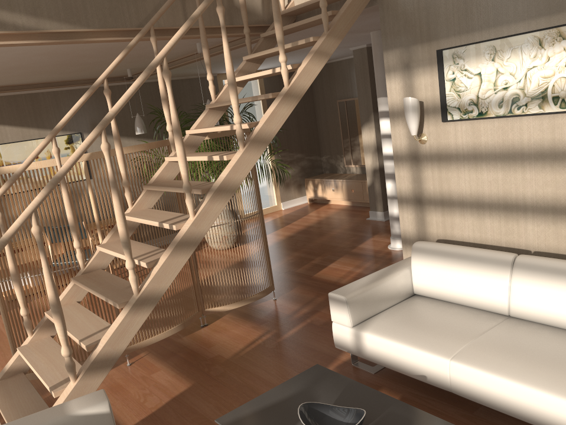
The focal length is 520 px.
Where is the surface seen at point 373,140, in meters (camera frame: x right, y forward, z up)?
(1.24, 7.23, 0.99)

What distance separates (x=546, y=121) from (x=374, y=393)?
1.90 metres

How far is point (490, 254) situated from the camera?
316 centimetres

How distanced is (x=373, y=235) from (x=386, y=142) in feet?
4.65

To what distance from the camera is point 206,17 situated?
165 inches

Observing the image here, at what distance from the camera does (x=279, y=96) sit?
11.2 feet

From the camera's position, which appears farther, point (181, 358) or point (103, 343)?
point (181, 358)

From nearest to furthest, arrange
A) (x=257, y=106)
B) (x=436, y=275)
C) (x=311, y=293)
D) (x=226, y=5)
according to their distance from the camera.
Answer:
(x=436, y=275)
(x=226, y=5)
(x=311, y=293)
(x=257, y=106)

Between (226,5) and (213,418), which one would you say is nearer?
(213,418)

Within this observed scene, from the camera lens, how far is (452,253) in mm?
3345

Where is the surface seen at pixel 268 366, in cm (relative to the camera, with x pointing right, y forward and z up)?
(-10, 371, -109)

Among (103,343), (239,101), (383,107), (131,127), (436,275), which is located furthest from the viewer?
(131,127)

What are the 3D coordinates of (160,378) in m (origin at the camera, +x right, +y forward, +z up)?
(-0.88, 3.76, -1.19)

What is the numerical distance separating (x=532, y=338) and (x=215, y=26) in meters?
3.23

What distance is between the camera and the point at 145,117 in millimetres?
7569

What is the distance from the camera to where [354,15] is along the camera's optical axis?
373 centimetres

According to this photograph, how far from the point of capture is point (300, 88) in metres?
3.48

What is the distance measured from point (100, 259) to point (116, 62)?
1.38 m

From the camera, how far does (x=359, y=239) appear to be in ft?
21.7

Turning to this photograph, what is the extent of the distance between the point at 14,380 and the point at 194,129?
2.05m

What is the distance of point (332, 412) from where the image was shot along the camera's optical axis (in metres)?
2.44

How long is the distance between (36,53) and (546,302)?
13.8 feet

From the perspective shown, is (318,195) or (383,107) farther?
(318,195)
